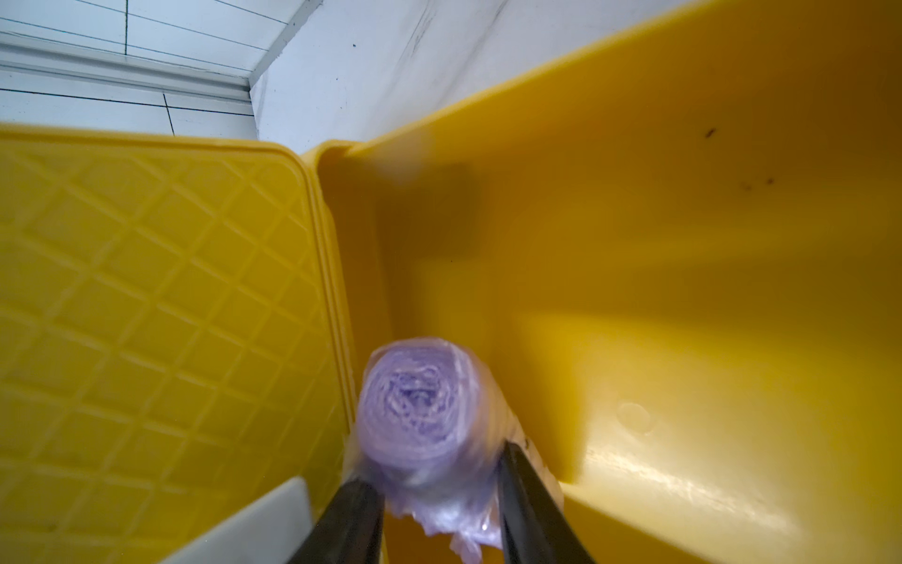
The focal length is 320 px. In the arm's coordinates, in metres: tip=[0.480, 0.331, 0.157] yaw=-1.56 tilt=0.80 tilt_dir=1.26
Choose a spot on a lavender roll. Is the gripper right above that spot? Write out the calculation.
Lavender roll: at (416, 405)
Going straight down, the gripper lands at: (442, 462)
Offset right in the picture ≈ -0.002 m
Offset up in the picture ≈ 0.021 m
Picture right, in the arm's axes = (cos(yaw), sin(yaw)) = (cos(-1.56), sin(-1.56)) = (0.011, -1.000)
Picture up, in the arm's axes = (-sin(yaw), cos(yaw)) = (1.000, 0.011)
Move = offset right × picture right + offset up × picture up = -0.002 × (0.011, -1.000) + 0.021 × (1.000, 0.011) = (0.021, 0.002) m
Goal = tip + move = (0.480, 0.331) + (0.021, 0.002) = (0.501, 0.333) m
Length of the move = √(0.021² + 0.002²) = 0.021 m
Lined up (within 0.02 m)? 0.021 ≥ 0.02, so no
